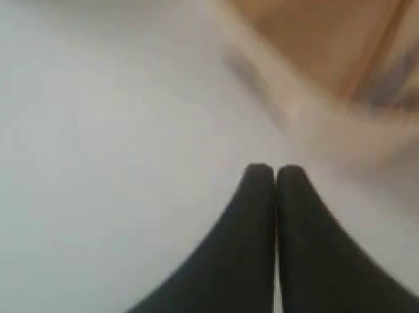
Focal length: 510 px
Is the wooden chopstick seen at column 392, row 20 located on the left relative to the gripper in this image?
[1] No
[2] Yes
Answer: [1] No
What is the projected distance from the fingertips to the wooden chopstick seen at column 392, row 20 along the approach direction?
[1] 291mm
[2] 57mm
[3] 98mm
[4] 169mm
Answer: [1] 291mm
